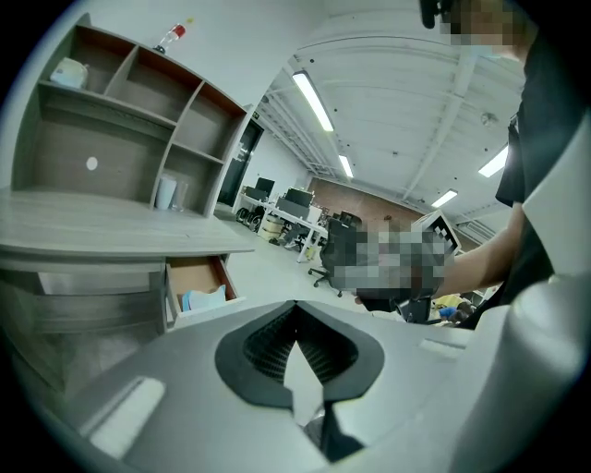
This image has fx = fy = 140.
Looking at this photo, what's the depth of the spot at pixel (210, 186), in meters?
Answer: 0.616 meters.
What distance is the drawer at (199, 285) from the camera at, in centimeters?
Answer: 38.5 centimeters.
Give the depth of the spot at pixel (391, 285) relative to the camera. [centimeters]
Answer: 15.7 centimeters.
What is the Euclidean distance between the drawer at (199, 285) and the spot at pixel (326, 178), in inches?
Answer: 213.5 inches.
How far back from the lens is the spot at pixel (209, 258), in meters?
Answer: 0.484 meters.
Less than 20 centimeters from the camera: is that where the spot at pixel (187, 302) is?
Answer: No.
